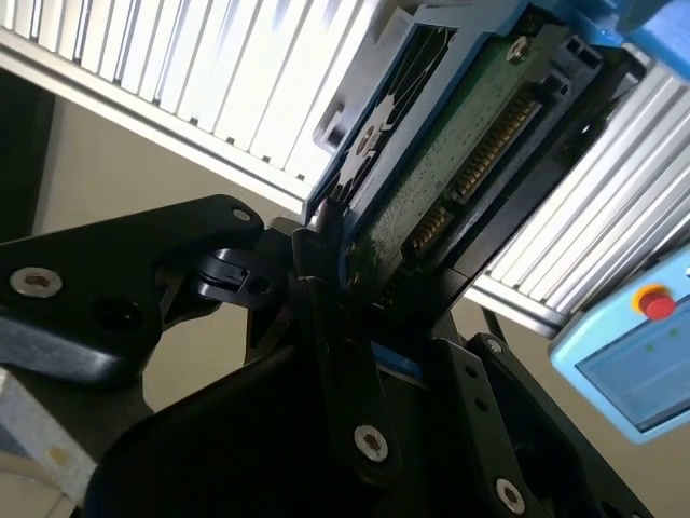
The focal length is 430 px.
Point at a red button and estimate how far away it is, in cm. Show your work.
Position in the image: (658, 304)
Opposite edges: (646, 315), (668, 294)
Size in pixels = √((668 − 646)² + (315 − 294)²) = 30 px
Physical size ≈ 2.9 cm
Distance from the camera = focal length × physical size ÷ size in pixels = 430 × 2.9 ÷ 30 = 41.6 cm
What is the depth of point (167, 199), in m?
1.379
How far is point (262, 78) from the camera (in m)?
0.411
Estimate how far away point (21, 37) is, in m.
0.409
